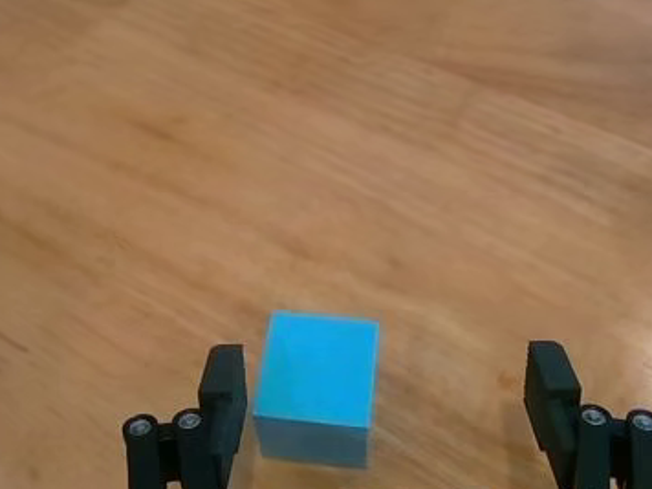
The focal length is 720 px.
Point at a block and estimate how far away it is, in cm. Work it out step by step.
Position in the image: (319, 385)
Edges: (308, 462), (323, 316)
Span in the image = √((323 − 308)² + (462 − 316)²) = 147 px
Physical span ≈ 4.0 cm
Distance from the camera = focal length × physical span / span in the image = 720 × 4.0 / 147 = 19.6 cm
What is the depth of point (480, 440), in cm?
20.4
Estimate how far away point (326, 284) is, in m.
0.238
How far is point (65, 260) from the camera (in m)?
0.245
